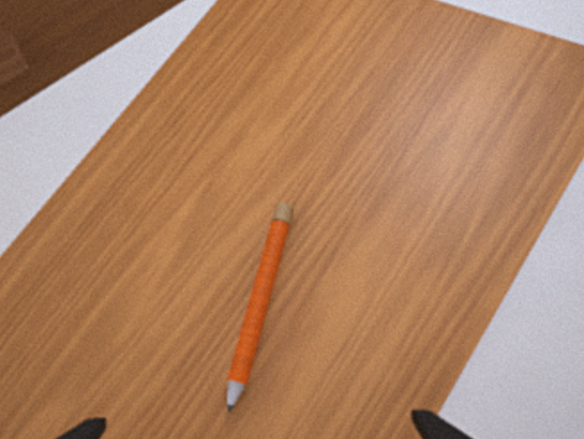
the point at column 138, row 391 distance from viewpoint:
0.302 m
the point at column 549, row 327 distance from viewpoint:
0.277 m
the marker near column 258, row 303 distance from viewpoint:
0.300 m
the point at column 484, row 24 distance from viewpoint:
0.377 m
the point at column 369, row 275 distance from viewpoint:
0.308 m
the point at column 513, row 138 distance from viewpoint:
0.331 m
